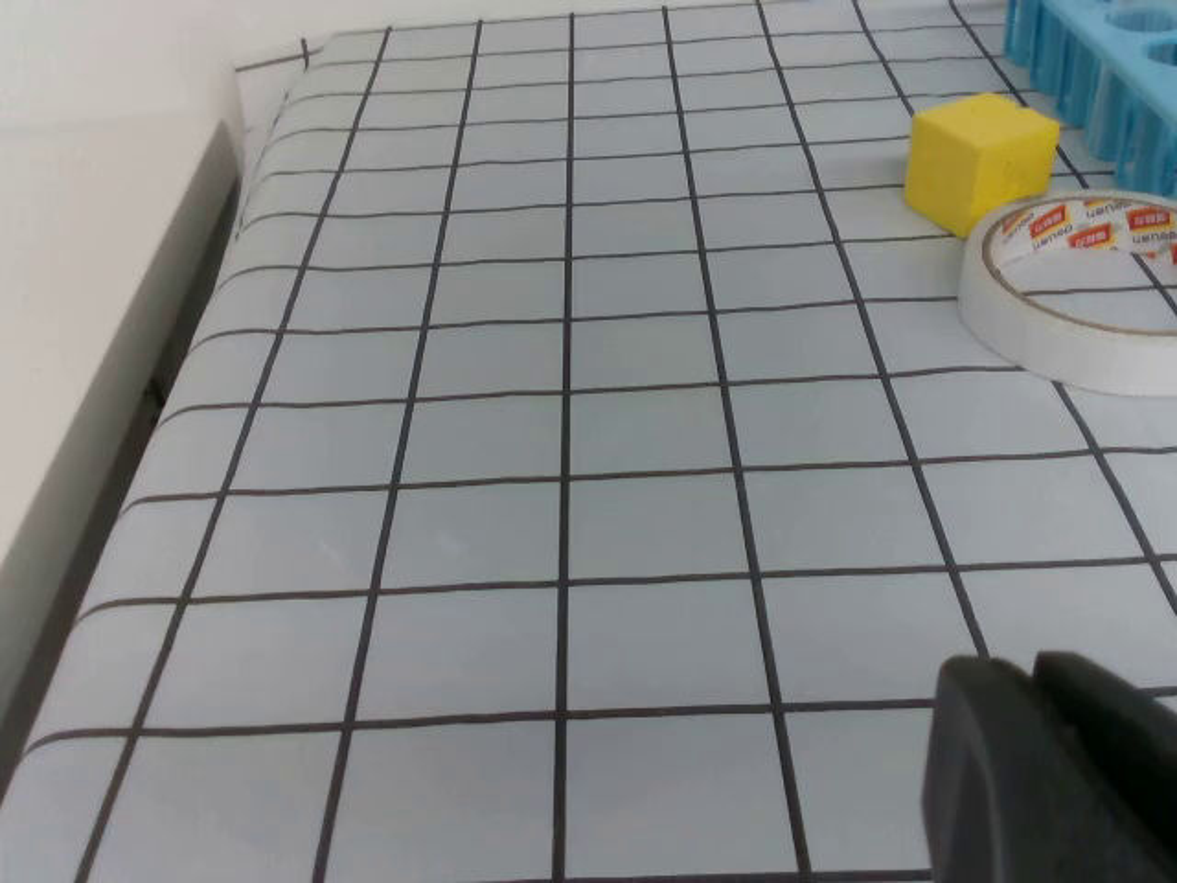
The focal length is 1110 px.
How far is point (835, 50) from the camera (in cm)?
57.9
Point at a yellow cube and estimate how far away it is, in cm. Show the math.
Location: (982, 160)
Edge pixels: (909, 157), (1050, 174)
Span in the image = √((1050 - 909)² + (174 - 157)²) = 142 px
True span ≈ 5.1 cm
Depth = focal length · true span / span in the image = 1110 · 5.1 / 142 = 39.9 cm
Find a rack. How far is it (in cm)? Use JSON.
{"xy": [1102, 67], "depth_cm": 43.6}
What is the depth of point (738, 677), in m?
0.27
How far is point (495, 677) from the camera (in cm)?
27.8
